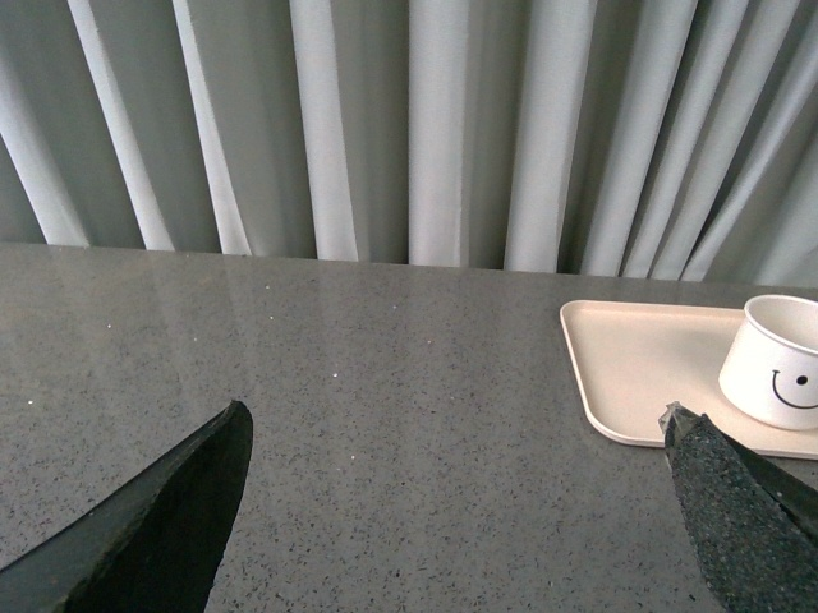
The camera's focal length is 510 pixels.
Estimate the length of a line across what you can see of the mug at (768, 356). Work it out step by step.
Actual size ≈ 10.9 cm
Edge pixels: (768, 295), (768, 423)
Size in the image = 423 - 295 = 128 px
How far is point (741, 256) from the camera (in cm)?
68.1
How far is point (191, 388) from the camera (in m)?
0.476
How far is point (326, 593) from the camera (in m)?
0.315
